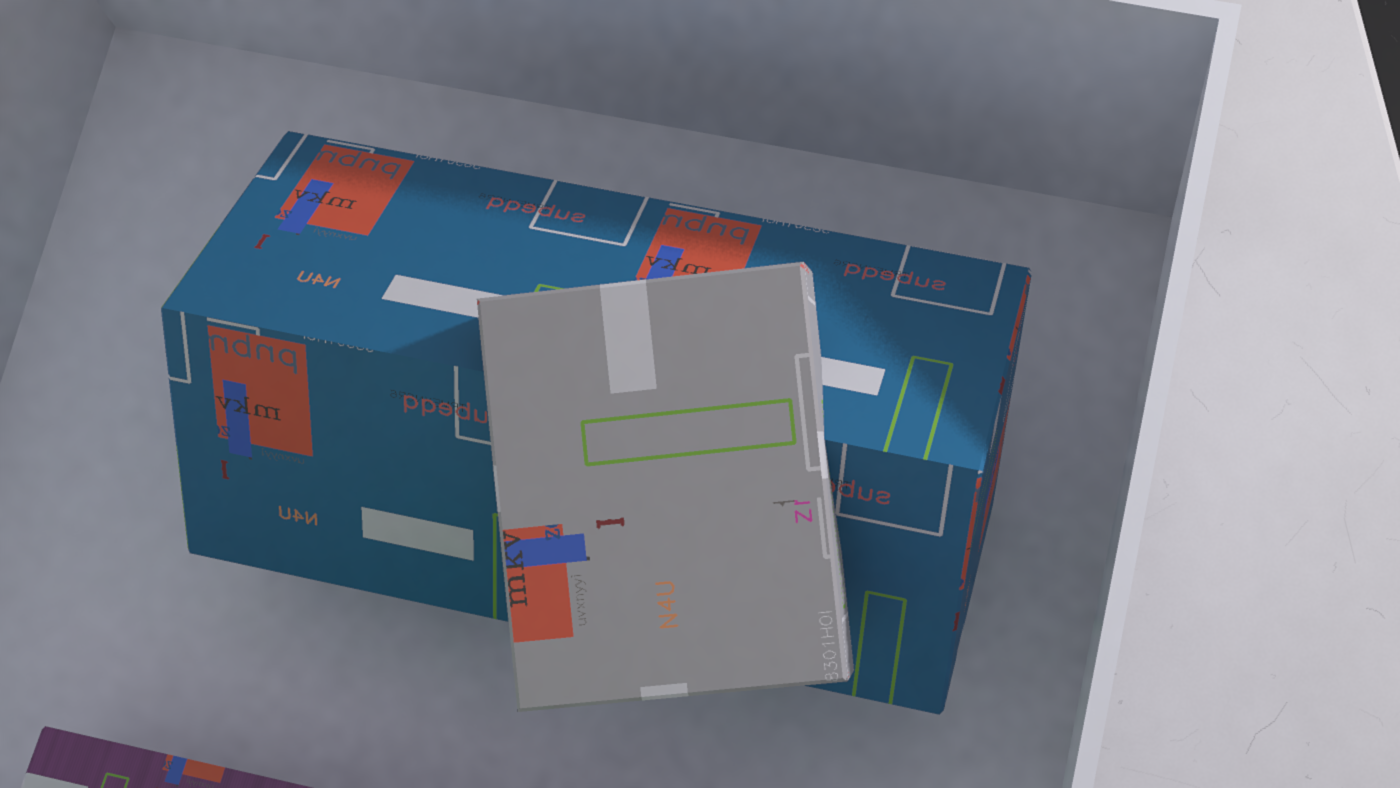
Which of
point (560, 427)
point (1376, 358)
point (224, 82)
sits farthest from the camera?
point (224, 82)

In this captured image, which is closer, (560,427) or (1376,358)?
(560,427)

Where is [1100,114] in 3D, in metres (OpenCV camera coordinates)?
(0.095, -0.066, 0.579)

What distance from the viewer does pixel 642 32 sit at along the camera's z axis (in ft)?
1.952

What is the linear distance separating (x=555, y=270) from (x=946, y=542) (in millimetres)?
109

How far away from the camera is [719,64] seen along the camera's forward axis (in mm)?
603

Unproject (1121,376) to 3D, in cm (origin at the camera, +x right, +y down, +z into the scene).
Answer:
(10.7, -0.4, 61.8)

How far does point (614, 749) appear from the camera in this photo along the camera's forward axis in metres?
0.603

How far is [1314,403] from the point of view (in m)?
0.614

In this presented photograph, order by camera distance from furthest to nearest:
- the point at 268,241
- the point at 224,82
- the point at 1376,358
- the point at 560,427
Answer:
1. the point at 224,82
2. the point at 1376,358
3. the point at 268,241
4. the point at 560,427

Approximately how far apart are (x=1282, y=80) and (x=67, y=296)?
1.071 feet

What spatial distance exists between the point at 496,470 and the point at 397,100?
0.589ft

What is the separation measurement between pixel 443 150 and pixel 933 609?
0.203 meters

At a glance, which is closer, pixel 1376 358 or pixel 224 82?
pixel 1376 358

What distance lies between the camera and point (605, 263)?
0.558 meters

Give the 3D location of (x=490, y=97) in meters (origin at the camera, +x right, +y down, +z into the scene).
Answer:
(-0.056, -0.080, 0.658)

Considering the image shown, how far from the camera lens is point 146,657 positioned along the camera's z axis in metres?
0.622

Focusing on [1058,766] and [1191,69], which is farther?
[1058,766]

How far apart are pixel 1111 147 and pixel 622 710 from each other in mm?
183

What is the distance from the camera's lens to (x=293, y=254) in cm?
55.5

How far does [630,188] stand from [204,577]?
15.0cm

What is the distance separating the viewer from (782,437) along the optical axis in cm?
50.7

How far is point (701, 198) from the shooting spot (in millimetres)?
643
